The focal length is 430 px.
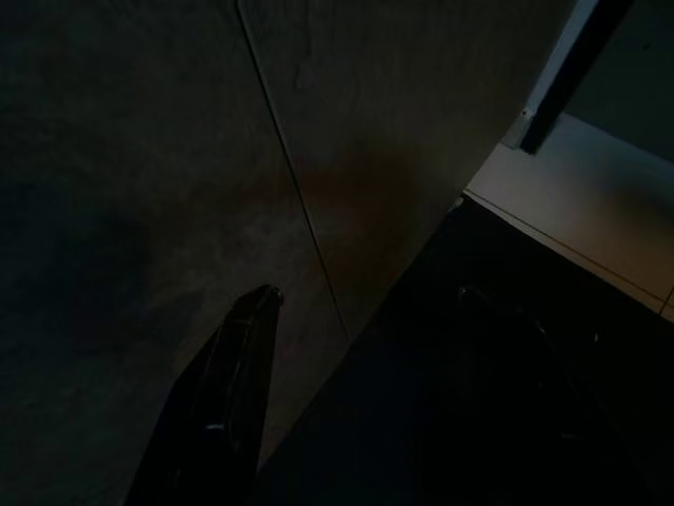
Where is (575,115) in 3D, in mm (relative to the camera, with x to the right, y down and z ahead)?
(523, -290, 922)

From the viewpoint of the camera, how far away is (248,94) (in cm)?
17.5

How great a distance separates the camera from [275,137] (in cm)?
20.8

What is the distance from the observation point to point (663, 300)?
77.1 cm

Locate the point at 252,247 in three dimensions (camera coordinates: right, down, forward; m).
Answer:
(-0.050, -0.001, 0.253)

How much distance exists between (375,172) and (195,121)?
0.717 ft

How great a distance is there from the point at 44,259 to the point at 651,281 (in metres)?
0.947

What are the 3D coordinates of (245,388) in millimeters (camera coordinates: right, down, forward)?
(-17, 26, 78)

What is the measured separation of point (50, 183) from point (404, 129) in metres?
0.285

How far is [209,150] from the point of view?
0.571 ft

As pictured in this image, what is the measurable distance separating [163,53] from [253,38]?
0.040m

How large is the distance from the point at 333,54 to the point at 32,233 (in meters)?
0.153

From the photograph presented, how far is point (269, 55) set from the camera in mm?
174

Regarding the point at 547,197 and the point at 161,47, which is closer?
the point at 161,47

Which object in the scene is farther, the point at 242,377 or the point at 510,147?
the point at 510,147

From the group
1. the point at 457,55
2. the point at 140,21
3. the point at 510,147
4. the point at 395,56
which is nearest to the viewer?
the point at 140,21

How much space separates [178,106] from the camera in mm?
149

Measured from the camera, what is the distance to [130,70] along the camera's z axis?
0.128m

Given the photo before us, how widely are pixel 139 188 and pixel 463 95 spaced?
0.381 meters

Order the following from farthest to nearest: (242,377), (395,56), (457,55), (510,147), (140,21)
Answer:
1. (510,147)
2. (457,55)
3. (395,56)
4. (140,21)
5. (242,377)

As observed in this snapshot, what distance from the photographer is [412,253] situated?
770mm

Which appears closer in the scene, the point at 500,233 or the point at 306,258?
the point at 306,258

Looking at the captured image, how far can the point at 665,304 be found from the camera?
2.525 ft
